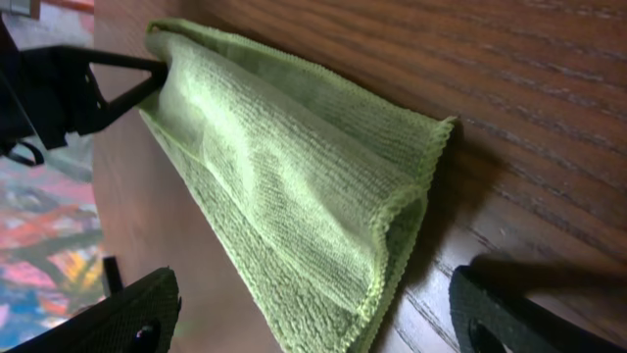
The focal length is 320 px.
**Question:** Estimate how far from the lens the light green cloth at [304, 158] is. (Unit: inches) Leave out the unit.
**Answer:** 4.5

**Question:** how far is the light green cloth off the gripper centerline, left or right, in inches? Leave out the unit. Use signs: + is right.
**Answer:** -0.1

